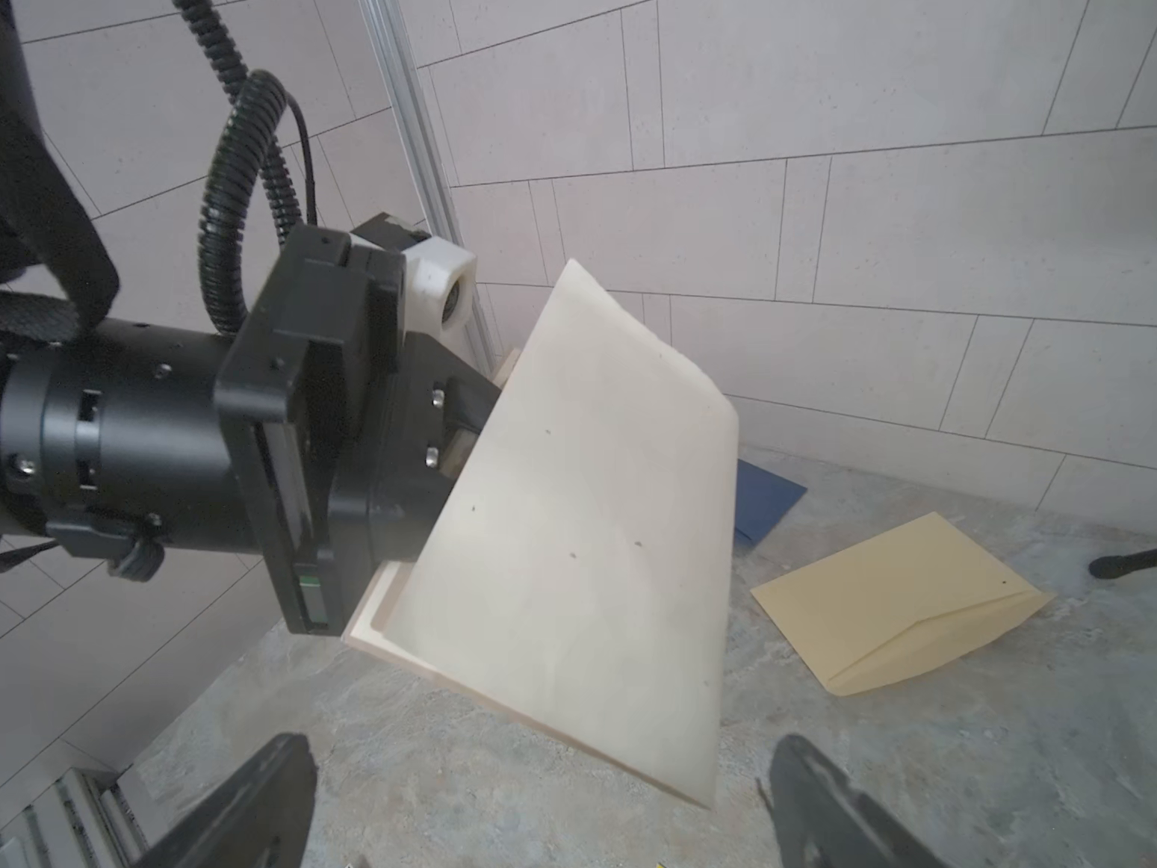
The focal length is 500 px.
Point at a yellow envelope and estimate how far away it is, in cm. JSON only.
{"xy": [911, 599], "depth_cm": 48.2}
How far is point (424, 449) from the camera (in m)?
0.15
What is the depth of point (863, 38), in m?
0.40
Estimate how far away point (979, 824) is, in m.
0.36
